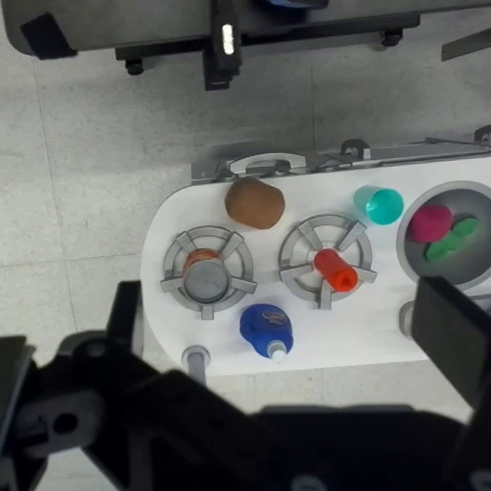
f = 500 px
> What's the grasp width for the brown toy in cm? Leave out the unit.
7.7
